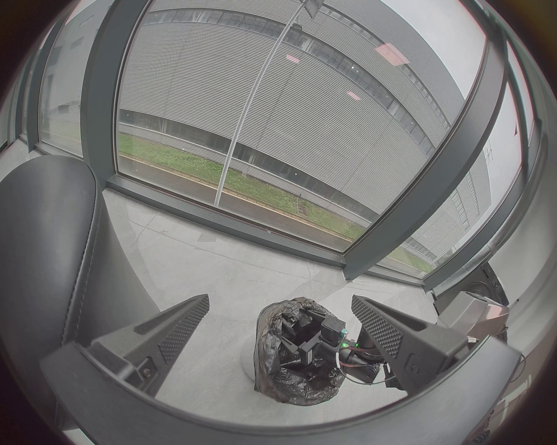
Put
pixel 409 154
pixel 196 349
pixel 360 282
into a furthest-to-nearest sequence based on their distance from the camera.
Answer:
pixel 360 282 > pixel 409 154 > pixel 196 349

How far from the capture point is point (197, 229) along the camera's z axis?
613 mm

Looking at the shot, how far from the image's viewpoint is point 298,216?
0.726 m

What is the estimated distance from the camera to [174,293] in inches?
15.81

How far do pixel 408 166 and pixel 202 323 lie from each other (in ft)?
3.397

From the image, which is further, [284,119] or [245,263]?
[245,263]

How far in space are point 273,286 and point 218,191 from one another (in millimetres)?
474

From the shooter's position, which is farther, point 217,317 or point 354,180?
point 354,180

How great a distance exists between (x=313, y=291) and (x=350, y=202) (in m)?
0.460

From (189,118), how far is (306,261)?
32.79 inches

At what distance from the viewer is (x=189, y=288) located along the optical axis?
0.438m

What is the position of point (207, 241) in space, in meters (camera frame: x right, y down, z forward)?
(-0.300, 0.076, 0.598)

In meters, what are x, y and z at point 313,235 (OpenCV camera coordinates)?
(0.188, 0.067, 0.807)

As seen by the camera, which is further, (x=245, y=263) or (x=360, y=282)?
(x=360, y=282)

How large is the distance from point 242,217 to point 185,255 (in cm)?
31.4

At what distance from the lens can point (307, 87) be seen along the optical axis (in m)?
0.381

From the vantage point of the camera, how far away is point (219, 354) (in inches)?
13.45

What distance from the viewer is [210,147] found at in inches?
20.03

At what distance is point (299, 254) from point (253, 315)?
0.393m

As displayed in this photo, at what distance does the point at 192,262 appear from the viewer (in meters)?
0.507

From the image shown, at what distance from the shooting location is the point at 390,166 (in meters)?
0.548

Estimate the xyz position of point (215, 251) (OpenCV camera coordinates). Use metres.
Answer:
(-0.257, 0.118, 0.586)

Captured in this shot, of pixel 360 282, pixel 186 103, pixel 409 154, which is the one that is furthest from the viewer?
pixel 360 282
